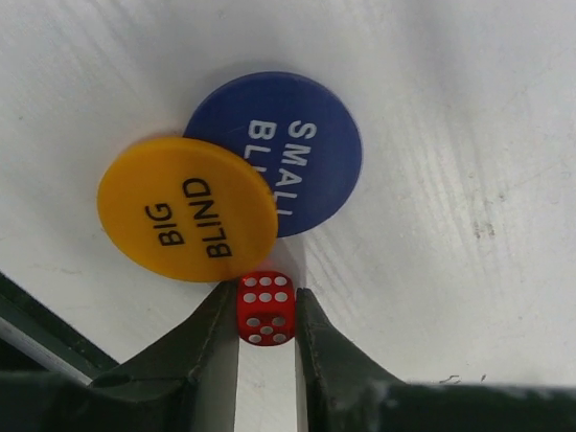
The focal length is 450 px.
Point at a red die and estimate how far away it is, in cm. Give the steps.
Location: (266, 294)
Edges: (266, 271), (266, 345)
Size in the image = 345 − 271 = 74 px
Real size ≈ 2.4 cm
Distance = focal length × real size / size in the image = 450 × 2.4 / 74 = 14.6 cm
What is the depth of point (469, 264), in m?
0.153
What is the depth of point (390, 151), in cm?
12.2
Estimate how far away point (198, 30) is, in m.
0.099
